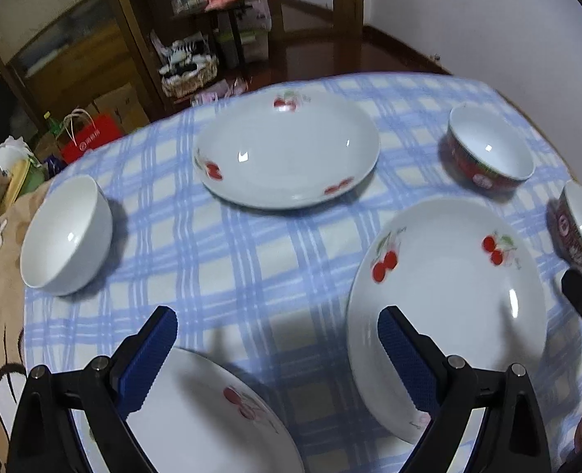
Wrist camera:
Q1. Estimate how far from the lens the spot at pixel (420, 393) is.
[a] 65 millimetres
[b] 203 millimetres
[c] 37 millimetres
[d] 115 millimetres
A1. [a]

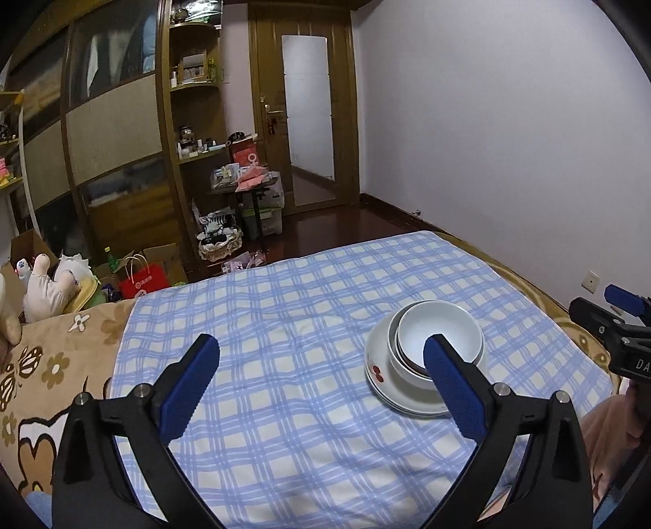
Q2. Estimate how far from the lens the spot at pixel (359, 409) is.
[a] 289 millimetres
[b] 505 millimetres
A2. [a]

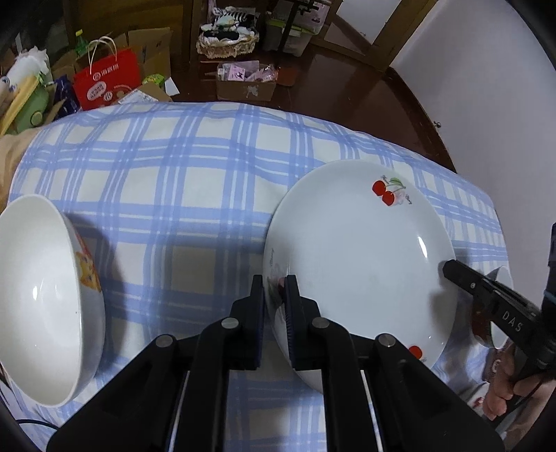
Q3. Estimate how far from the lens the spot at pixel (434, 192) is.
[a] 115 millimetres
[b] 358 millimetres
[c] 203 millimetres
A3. [c]

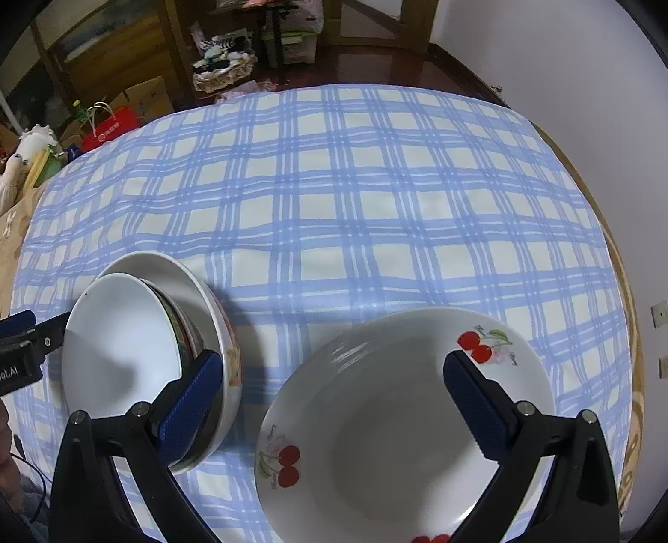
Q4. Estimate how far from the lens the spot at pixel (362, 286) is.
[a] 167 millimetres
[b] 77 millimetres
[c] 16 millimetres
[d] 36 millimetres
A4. [a]

